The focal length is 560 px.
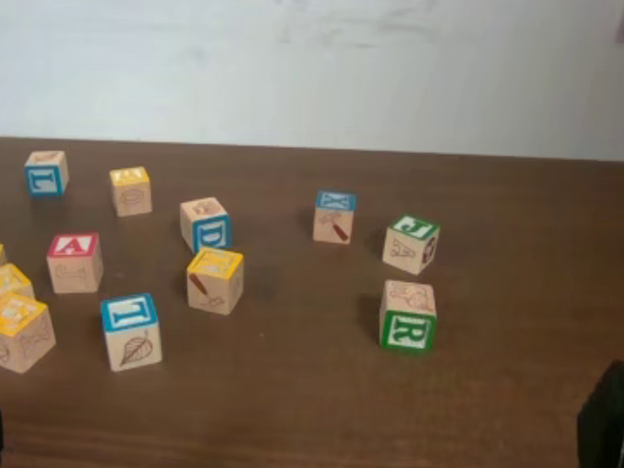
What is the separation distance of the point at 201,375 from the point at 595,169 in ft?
1.618

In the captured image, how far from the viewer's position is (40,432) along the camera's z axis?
0.932ft

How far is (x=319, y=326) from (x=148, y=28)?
36.2 cm

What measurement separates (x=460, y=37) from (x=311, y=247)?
0.275 meters

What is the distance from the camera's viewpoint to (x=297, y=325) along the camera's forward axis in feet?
1.224

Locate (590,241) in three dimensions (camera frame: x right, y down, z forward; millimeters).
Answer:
(231, 6, 494)

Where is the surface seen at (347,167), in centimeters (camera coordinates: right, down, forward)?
(3.5, -6.9, 58.8)

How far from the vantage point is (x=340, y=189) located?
1.784 feet

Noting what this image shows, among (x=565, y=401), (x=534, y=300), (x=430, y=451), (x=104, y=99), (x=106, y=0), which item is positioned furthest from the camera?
(x=104, y=99)

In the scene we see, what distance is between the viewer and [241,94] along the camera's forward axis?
0.588 meters

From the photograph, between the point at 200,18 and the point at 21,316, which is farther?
the point at 200,18

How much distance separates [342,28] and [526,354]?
13.87 inches

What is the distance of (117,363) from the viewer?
32.0 cm

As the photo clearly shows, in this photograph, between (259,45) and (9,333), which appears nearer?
(9,333)

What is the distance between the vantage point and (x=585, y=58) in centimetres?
58.1

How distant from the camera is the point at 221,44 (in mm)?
559

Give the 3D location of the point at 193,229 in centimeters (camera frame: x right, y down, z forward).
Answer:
(-9.1, -0.3, 42.2)

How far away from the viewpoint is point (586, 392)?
13.55 inches

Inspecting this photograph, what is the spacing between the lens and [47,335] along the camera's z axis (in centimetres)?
32.9

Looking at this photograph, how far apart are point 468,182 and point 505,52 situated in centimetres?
13.6

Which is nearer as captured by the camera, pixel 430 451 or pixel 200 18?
pixel 430 451

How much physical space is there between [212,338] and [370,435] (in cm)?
11.4

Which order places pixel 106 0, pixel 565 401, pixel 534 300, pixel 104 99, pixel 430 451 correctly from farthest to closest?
1. pixel 104 99
2. pixel 106 0
3. pixel 534 300
4. pixel 565 401
5. pixel 430 451
